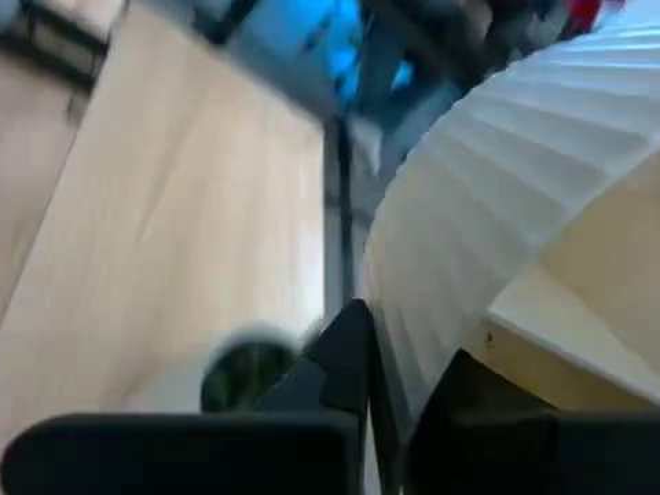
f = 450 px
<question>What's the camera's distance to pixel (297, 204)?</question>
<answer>Approx. 37.2 cm.</answer>
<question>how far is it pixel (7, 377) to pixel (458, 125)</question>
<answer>Approx. 21.2 cm.</answer>
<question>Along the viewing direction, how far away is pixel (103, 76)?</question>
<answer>Approx. 29.3 cm.</answer>
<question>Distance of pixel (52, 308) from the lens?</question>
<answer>Approx. 21.9 cm.</answer>
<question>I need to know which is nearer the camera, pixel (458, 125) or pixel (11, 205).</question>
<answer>Pixel (458, 125).</answer>
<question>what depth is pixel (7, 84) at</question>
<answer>Approx. 39.2 cm.</answer>
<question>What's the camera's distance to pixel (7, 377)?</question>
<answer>Approx. 19.6 cm.</answer>
